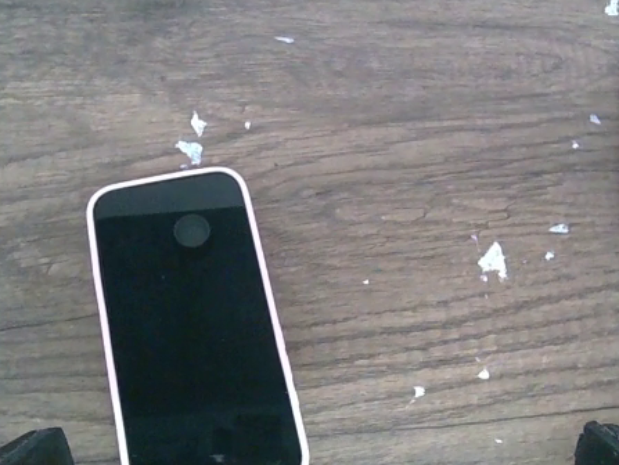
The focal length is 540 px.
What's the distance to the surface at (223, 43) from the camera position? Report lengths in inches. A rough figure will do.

Around 12 inches.

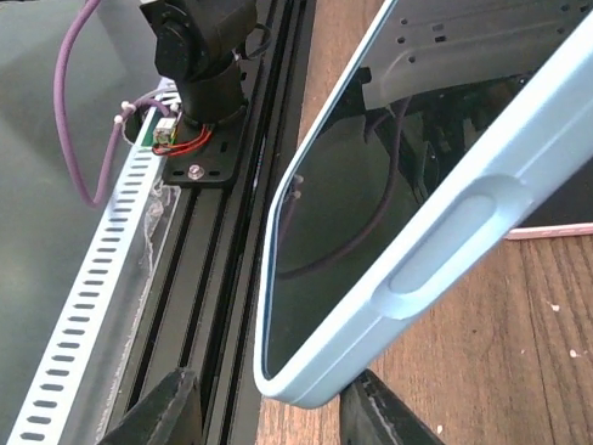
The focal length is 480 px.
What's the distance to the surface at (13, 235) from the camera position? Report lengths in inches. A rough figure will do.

Around 17 inches.

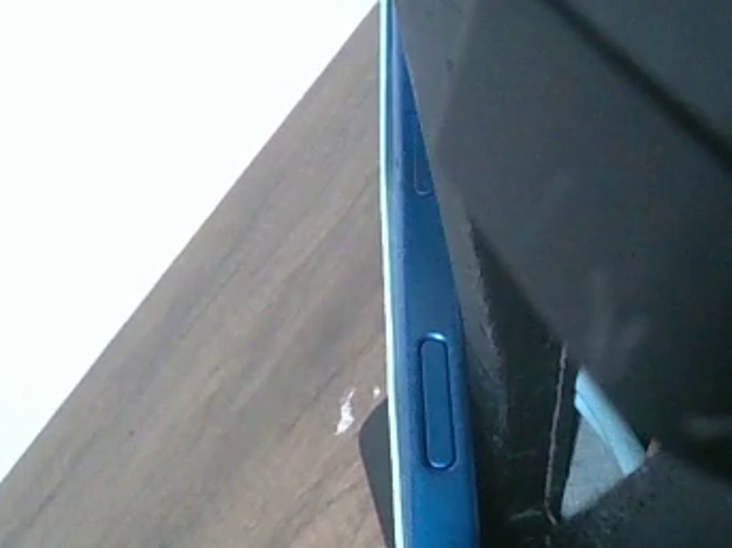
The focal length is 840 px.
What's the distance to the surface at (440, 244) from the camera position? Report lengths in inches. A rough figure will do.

Around 4 inches.

